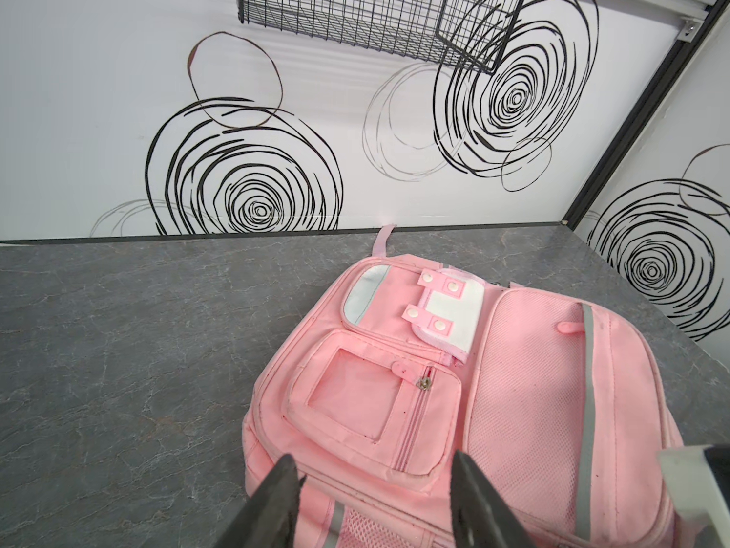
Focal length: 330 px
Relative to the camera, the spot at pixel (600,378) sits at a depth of 296 mm.
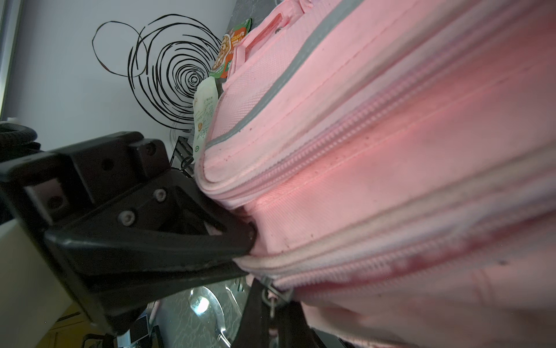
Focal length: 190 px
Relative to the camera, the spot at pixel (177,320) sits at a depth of 481 mm.
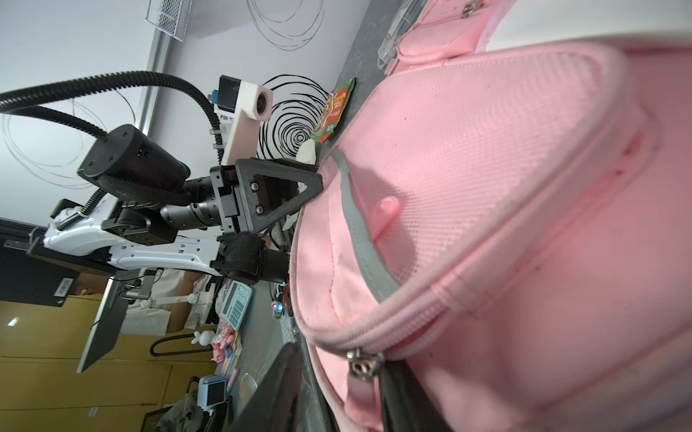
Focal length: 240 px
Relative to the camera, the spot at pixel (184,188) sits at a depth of 264 mm.
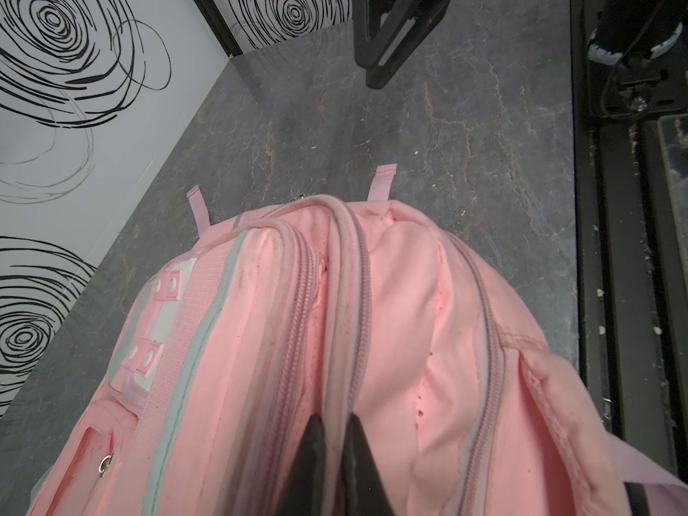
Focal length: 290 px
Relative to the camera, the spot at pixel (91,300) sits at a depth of 480 mm.
